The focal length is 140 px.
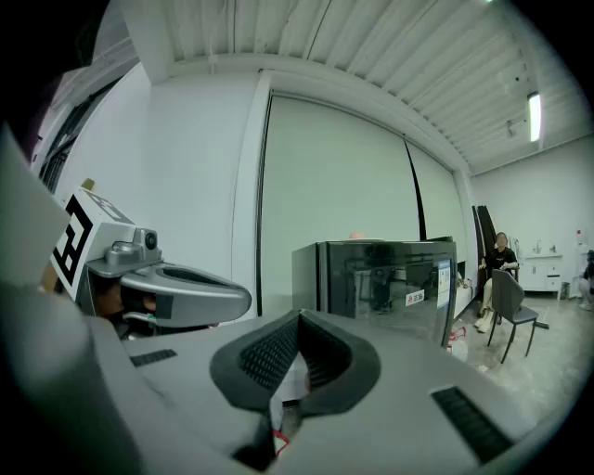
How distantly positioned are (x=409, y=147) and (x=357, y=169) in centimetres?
127.4

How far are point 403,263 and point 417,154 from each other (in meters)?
2.38

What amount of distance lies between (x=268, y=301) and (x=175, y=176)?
0.93 m

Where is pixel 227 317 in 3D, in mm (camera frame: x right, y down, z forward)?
(-61, 68, 103)

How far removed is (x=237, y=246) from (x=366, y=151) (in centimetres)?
146.5

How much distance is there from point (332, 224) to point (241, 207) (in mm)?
651

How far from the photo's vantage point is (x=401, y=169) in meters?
1.36

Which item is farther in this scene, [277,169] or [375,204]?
[375,204]

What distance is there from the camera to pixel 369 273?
204mm

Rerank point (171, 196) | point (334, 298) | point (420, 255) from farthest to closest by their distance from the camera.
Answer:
1. point (171, 196)
2. point (420, 255)
3. point (334, 298)

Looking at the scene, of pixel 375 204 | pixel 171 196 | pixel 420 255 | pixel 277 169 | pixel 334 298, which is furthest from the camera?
pixel 375 204

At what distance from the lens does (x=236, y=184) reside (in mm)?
674

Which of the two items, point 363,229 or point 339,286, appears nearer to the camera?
point 339,286

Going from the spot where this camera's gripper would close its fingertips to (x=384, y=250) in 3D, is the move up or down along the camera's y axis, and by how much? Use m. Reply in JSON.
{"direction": "up", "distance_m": 0.033}

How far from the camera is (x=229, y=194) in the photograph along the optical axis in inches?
26.79

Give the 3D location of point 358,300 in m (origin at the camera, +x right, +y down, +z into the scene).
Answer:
(0.090, 0.095, 0.195)

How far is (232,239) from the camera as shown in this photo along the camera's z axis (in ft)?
2.05

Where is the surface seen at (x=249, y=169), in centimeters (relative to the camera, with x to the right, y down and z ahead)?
(-27.0, -36.8, 68.5)

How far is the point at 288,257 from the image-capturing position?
897 mm

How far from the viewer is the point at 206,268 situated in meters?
0.61

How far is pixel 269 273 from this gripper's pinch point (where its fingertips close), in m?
0.78

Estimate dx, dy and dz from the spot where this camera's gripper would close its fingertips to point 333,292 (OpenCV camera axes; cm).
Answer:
(5.6, 2.6, 8.4)

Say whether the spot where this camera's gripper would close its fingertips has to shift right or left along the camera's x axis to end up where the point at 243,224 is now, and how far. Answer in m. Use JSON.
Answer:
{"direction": "left", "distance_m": 0.262}

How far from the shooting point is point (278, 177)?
37.00 inches

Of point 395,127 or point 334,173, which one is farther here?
point 395,127

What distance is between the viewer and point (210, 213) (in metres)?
0.65

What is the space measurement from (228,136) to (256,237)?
0.66 m
